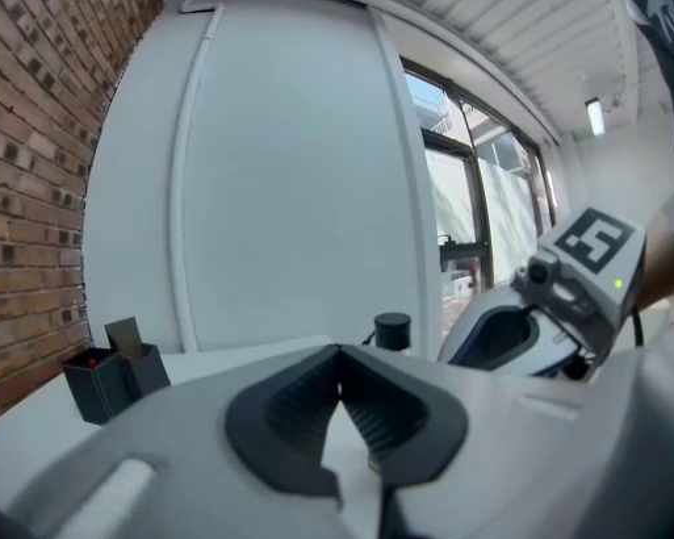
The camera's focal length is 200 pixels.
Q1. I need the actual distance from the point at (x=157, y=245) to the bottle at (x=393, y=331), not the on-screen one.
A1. 66 centimetres.

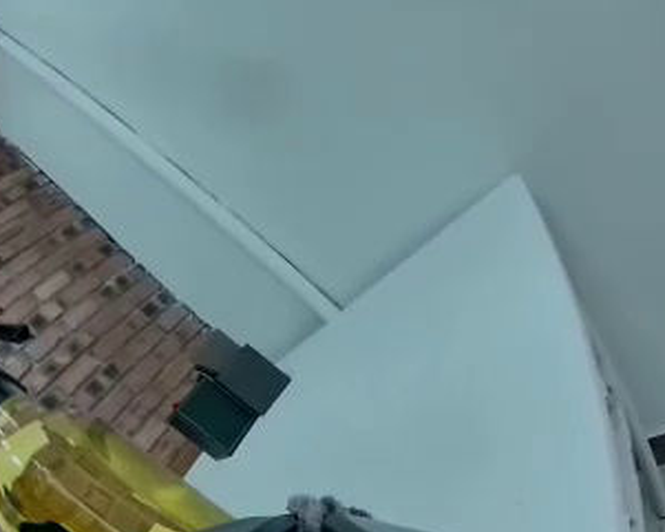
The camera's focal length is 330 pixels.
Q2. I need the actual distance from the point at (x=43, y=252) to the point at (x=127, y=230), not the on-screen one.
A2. 25 centimetres.

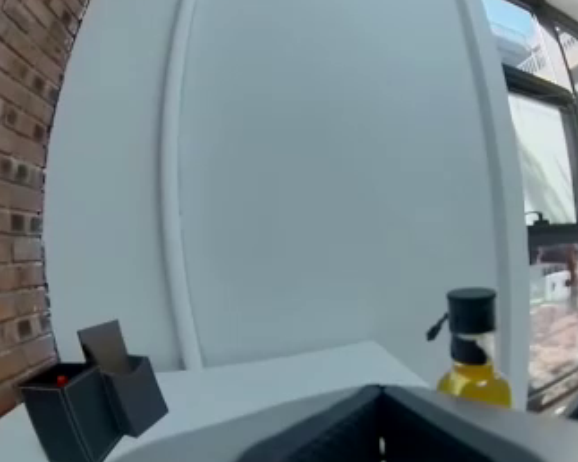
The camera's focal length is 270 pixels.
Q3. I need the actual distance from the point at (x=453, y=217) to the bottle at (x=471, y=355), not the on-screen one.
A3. 61 centimetres.

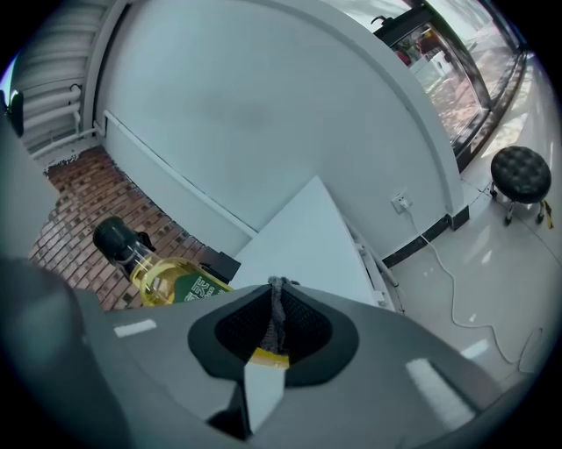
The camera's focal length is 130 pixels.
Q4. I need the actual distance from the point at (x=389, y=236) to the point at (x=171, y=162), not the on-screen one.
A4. 117 centimetres.

